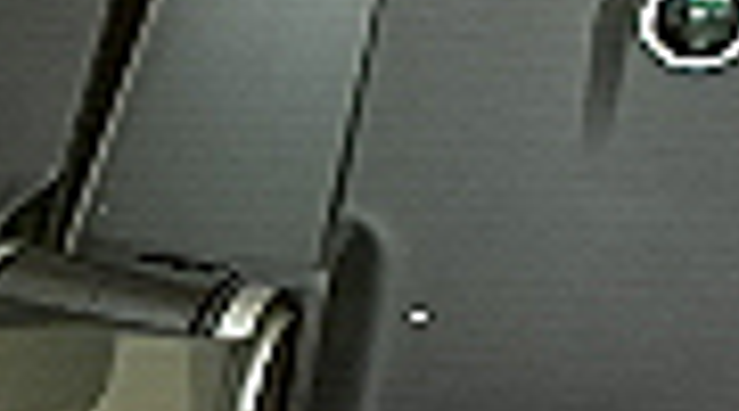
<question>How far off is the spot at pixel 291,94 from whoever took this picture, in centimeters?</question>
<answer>roughly 50.0 centimeters</answer>
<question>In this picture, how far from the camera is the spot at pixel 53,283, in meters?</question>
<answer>roughly 0.348 meters</answer>
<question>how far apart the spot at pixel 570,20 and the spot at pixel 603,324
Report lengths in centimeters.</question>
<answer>roughly 17.6 centimeters</answer>
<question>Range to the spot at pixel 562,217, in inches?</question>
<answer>roughly 16.7 inches</answer>
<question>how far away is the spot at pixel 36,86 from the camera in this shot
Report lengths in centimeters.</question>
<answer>roughly 49.2 centimeters</answer>
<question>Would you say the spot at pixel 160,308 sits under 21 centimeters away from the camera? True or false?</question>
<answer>false</answer>
